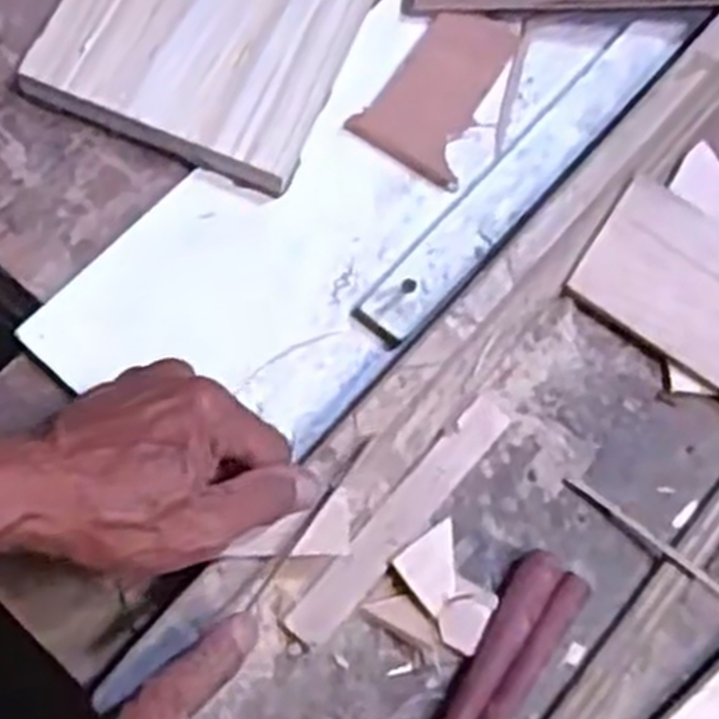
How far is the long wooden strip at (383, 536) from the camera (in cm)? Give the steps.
Endpoints: (502, 405), (295, 641)
True span ≈ 13.8 cm
Span in pixels = √((502 - 295)² + (641 - 405)²) = 314 px
Focal length ≈ 1060 px
Depth = focal length × true span / span in pixels = 1060 × 13.8 / 314 = 46.6 cm
